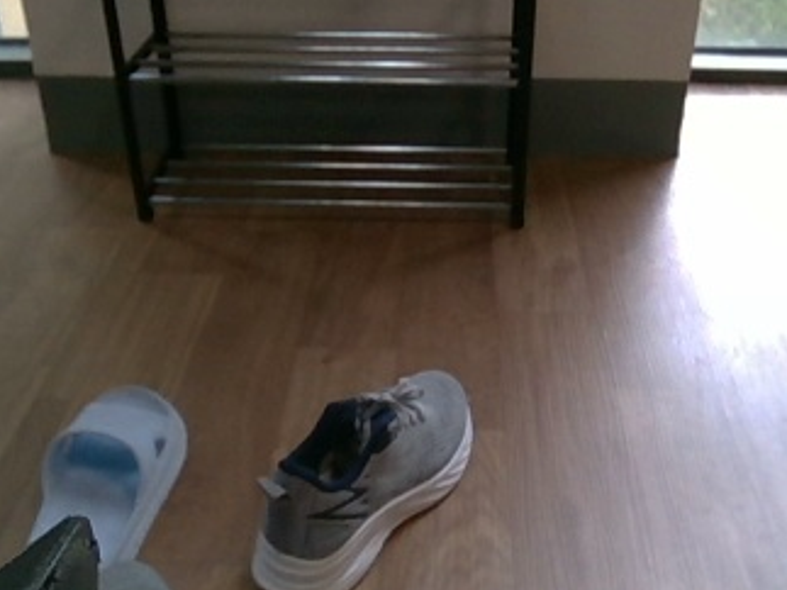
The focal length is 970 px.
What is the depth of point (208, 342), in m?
1.003
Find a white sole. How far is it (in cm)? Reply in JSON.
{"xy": [300, 581], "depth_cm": 70.1}
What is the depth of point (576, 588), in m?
0.737
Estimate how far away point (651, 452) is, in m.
0.867
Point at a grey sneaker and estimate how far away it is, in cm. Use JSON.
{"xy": [381, 457], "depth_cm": 73.5}
